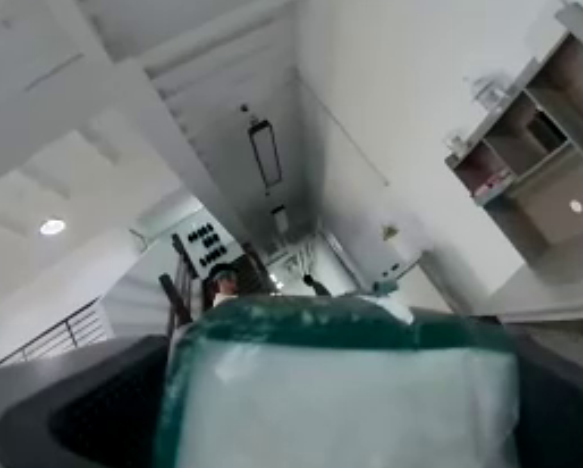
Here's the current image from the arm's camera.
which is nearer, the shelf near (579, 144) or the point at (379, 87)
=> The shelf near (579, 144).
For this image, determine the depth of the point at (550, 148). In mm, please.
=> 877 millimeters, roughly.
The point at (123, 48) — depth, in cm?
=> The point at (123, 48) sits about 168.2 centimeters away.
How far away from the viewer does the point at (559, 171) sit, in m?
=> 1.035 meters.
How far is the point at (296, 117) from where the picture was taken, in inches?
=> Its depth is about 136.7 inches.
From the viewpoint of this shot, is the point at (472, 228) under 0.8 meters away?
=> no
